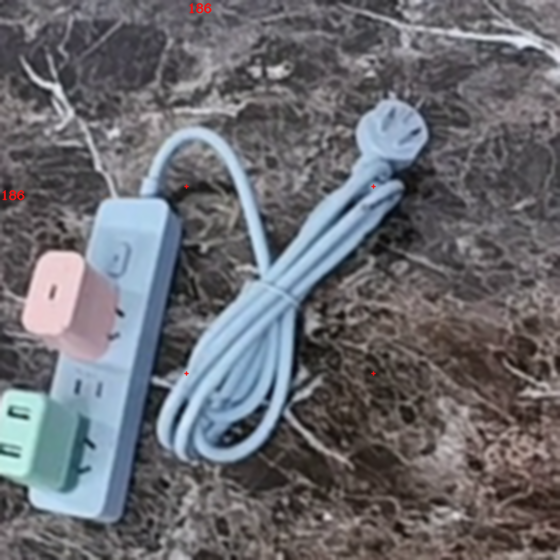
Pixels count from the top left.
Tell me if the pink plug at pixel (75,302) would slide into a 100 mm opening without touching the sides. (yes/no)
yes
